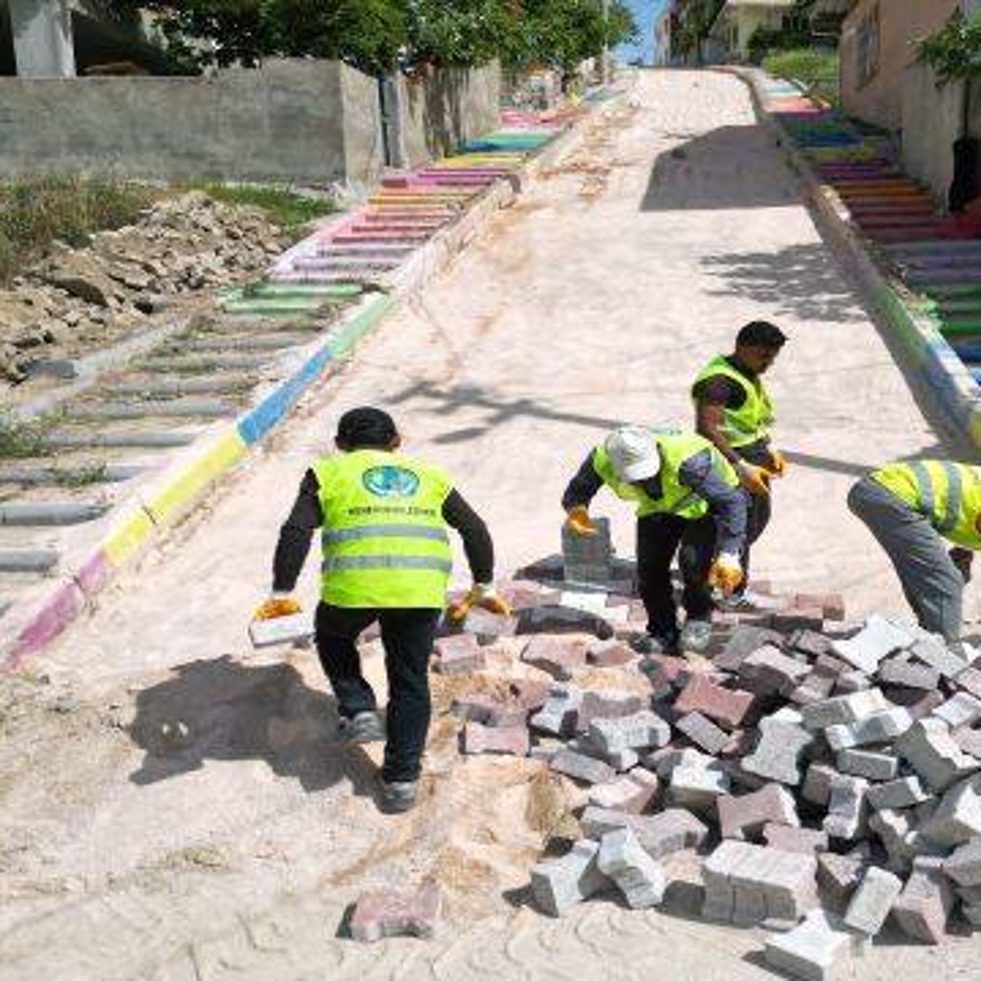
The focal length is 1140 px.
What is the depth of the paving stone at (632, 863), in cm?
376.0
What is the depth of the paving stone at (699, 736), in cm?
451.6
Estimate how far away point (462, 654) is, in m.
5.371
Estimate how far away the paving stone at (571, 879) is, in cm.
377.8
